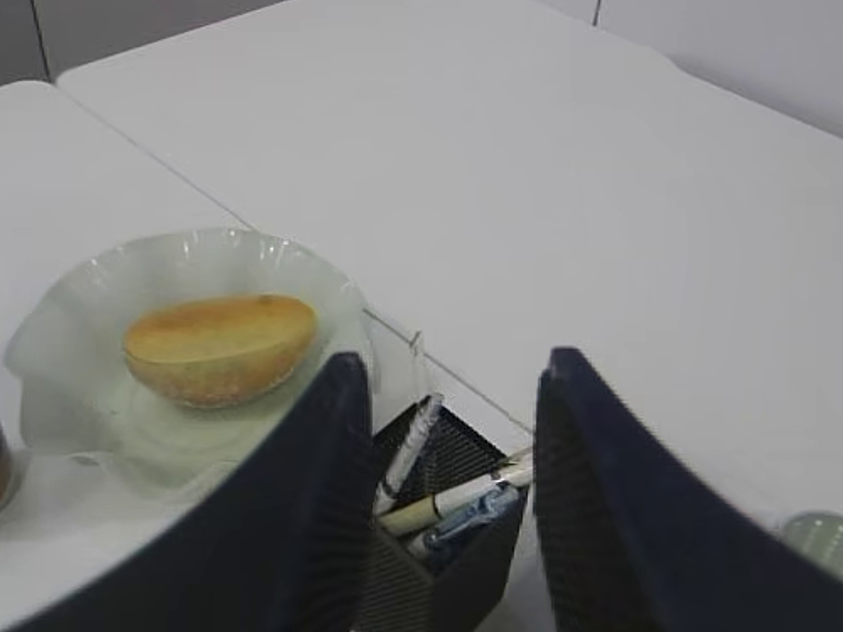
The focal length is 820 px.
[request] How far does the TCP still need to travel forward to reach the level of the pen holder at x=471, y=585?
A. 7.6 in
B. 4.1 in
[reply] A. 7.6 in
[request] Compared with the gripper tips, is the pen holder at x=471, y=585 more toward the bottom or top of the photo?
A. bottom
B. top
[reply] A. bottom
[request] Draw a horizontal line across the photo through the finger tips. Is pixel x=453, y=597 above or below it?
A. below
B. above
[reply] A. below
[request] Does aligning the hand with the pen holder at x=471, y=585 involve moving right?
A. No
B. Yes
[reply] B. Yes
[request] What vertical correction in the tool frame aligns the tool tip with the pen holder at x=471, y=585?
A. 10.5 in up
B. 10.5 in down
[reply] B. 10.5 in down
